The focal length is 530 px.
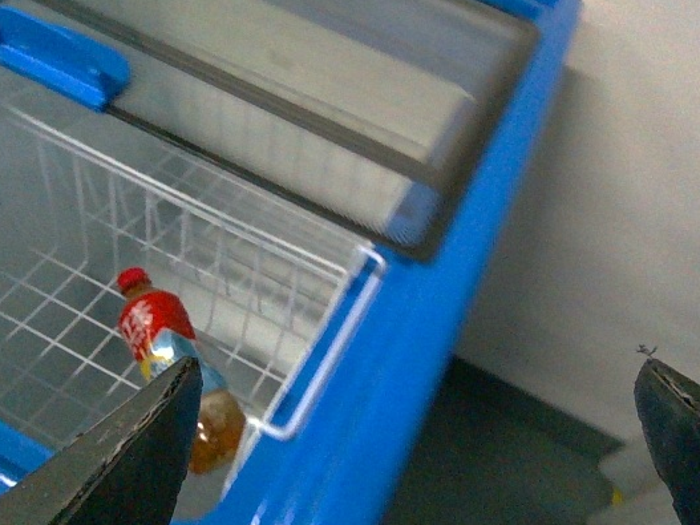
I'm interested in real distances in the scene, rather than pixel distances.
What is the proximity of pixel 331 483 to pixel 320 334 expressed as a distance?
0.310 feet

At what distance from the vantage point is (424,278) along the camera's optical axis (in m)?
0.29

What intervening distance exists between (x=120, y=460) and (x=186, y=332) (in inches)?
18.67

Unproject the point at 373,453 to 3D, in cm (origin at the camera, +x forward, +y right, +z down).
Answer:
(23.0, 1.1, 8.3)

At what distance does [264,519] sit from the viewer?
22.5 cm

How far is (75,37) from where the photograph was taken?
327mm

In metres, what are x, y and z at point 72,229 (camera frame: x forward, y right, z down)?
(0.611, -0.315, -0.038)

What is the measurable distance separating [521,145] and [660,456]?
0.998ft

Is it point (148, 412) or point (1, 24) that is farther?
point (1, 24)

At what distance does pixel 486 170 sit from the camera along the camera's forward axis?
34.2 cm

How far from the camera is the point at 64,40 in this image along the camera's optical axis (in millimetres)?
326

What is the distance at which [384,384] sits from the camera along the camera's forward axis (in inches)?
9.81

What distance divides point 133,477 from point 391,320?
215 mm

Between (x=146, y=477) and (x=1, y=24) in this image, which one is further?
(x=1, y=24)

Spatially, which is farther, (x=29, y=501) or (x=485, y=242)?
(x=485, y=242)

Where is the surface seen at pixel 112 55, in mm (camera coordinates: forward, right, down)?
(340, -151, -132)

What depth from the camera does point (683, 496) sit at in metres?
0.09

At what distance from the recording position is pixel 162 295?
54.8 centimetres

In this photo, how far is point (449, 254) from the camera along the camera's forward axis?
298 mm

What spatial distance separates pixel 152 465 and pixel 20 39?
14.00 inches

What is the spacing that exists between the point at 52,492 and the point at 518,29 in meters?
0.49
